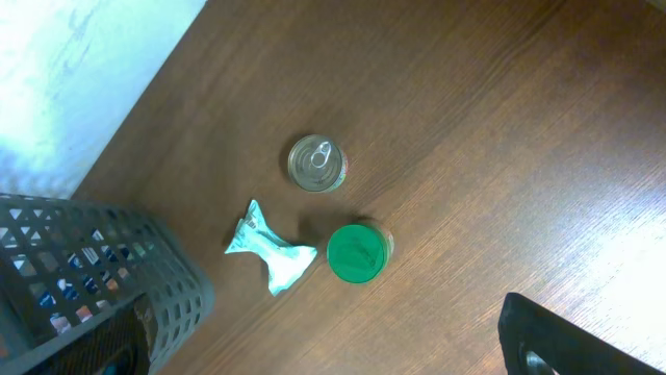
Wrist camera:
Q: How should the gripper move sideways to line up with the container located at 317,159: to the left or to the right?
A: Left
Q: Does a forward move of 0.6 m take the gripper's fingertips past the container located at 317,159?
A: Yes
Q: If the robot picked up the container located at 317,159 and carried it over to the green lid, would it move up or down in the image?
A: Down
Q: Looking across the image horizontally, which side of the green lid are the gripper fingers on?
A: Left
